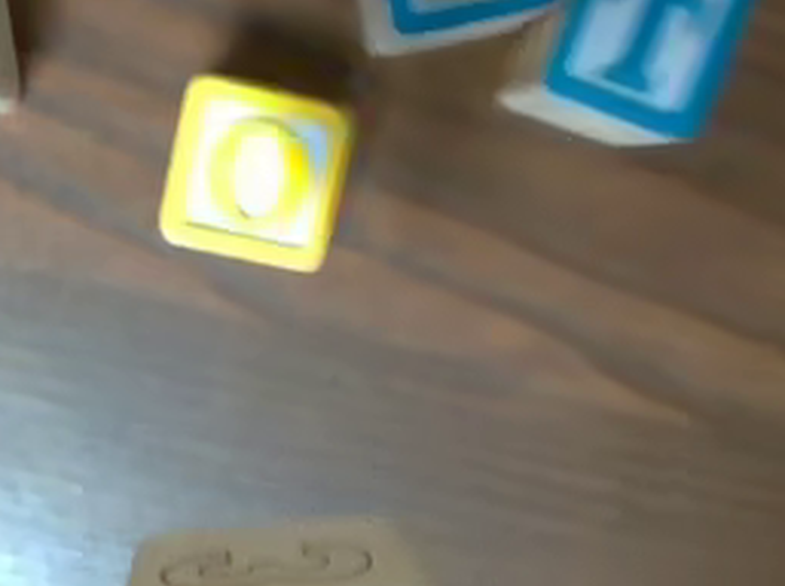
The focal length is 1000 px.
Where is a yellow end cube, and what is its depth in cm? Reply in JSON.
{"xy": [261, 160], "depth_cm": 17.6}
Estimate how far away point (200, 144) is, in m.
0.176
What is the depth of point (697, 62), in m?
0.177
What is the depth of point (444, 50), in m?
0.204
